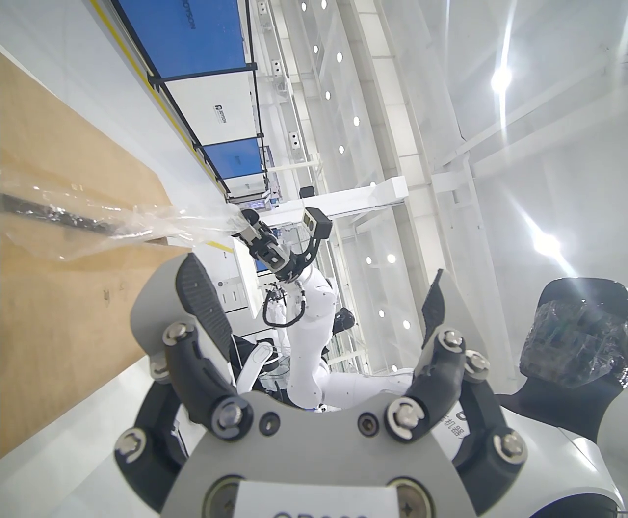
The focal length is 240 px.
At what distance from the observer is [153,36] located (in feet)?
6.543

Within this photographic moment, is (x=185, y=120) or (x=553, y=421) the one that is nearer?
(x=553, y=421)

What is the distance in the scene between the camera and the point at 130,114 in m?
1.905

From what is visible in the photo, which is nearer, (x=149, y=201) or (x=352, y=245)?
(x=149, y=201)

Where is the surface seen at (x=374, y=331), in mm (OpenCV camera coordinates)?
(1687, 2258, 7304)

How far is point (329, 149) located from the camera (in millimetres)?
7076

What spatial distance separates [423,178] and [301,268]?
4982 mm

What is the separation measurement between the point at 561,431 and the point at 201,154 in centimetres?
507.5

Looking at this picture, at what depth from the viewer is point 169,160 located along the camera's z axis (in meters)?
2.643

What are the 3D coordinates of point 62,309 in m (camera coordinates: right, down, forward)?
(-0.175, 0.034, 0.148)

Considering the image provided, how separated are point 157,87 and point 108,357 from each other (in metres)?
3.566

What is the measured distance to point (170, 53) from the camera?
221.1 cm

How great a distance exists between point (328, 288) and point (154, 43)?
10.139 feet

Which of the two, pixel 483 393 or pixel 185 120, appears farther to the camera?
pixel 185 120

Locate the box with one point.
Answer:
(60, 293)

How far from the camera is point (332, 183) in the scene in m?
7.195

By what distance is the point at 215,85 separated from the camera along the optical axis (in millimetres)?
2752

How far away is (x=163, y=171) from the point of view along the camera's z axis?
243.8 cm
